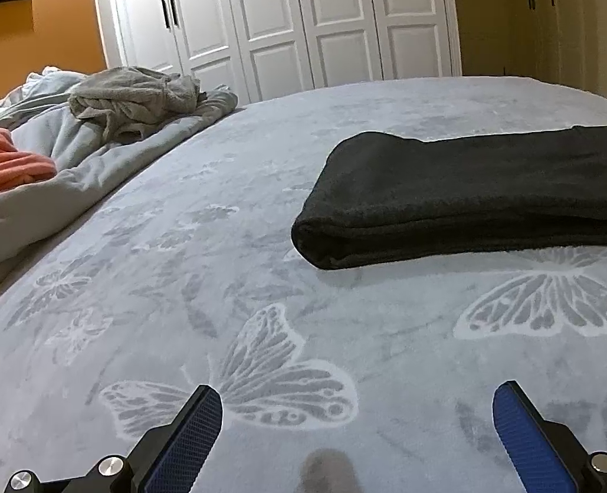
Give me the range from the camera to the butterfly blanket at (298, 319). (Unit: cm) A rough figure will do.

Roughly 20cm from the viewpoint.

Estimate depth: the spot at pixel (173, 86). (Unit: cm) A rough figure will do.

Looks like 117cm.

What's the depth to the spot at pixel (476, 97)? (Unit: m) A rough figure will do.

It's 0.78m away.

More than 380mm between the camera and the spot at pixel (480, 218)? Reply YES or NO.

NO

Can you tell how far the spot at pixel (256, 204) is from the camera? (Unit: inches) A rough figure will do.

The camera is 15in from the spot at pixel (256, 204).

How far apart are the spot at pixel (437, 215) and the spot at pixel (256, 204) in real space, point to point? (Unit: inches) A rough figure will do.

Approximately 8in.

